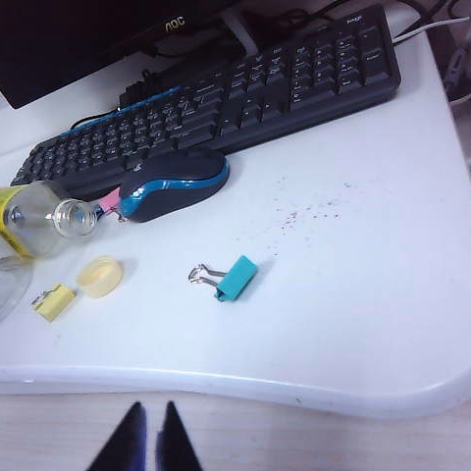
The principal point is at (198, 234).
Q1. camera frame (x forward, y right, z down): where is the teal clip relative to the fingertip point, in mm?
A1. (148, 25, -7)

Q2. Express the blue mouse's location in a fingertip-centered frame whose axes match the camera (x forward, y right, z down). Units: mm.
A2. (246, -12, -78)

